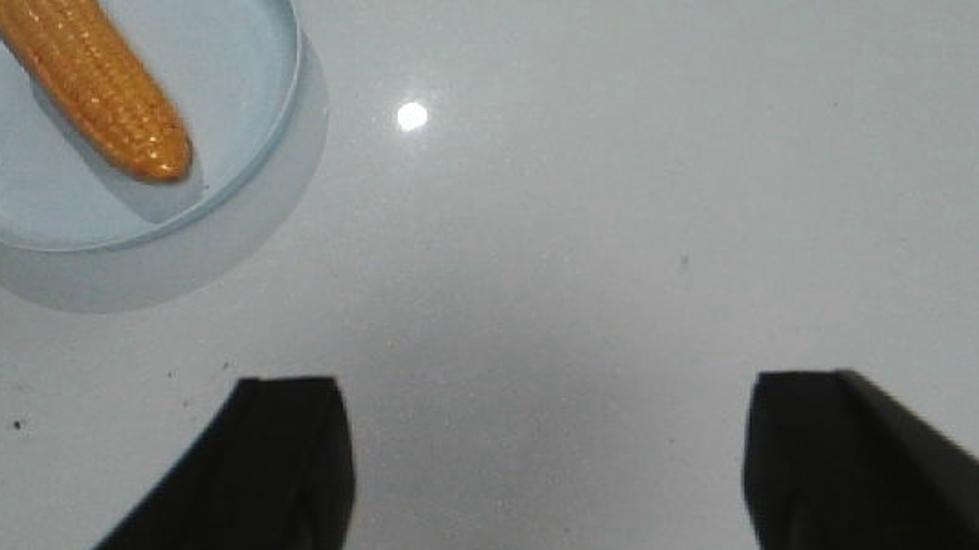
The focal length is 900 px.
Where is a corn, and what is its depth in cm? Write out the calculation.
Pixel: (52, 22)
Edges: (60, 105), (128, 50)
Apparent size = sqrt((128 - 60)^2 + (105 - 50)^2) = 87 px
Physical size ≈ 3.9 cm
Distance = focal length * physical size / apparent size = 900 * 3.9 / 87 = 40.3 cm
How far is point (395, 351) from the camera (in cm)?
38.3
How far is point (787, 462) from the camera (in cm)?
9.5
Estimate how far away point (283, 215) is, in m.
0.414
